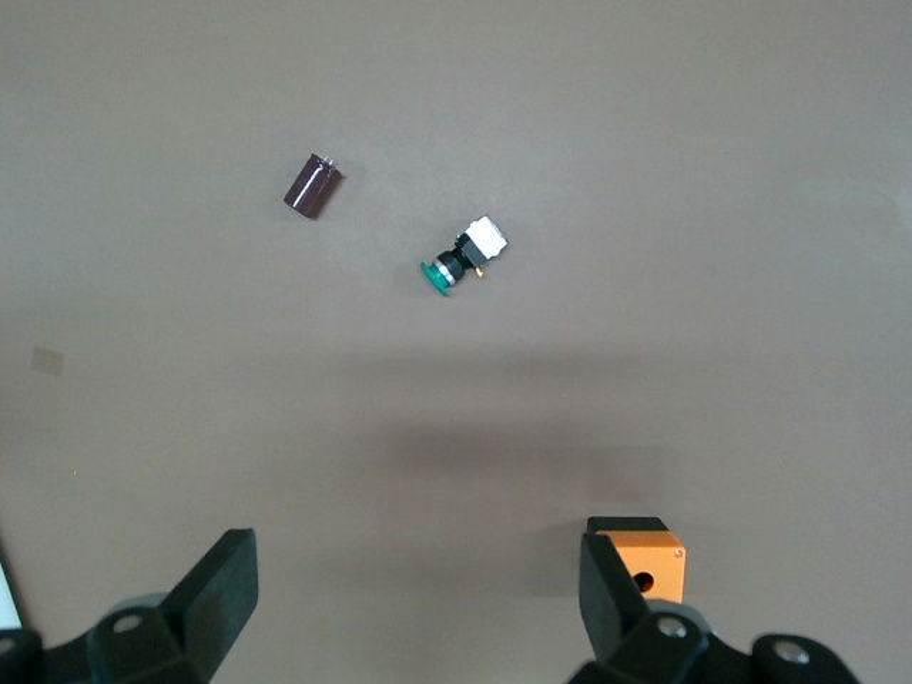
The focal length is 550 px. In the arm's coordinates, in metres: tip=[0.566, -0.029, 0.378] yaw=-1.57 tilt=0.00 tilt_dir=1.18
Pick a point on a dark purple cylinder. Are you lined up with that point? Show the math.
Dark purple cylinder: pixel (315, 184)
Spot straight below the gripper: (445, 360)
Offset right in the picture ≈ -0.114 m
Offset up in the picture ≈ 0.166 m
Picture right, in the arm's axes = (cos(yaw), sin(yaw)) = (cos(-1.57), sin(-1.57)) = (0.001, -1.000)
Picture up, in the arm's axes = (-sin(yaw), cos(yaw)) = (1.000, 0.001)
Move = offset right · picture right + offset up · picture up = -0.114 · (0.001, -1.000) + 0.166 · (1.000, 0.001) = (0.166, 0.114) m
Target = tip + move = (0.566, -0.029) + (0.166, 0.114) = (0.732, 0.085) m
Distance to move = √(0.166² + 0.114²) = 0.201 m
Lined up (within 0.02 m)? 0.201 ≥ 0.02, so no
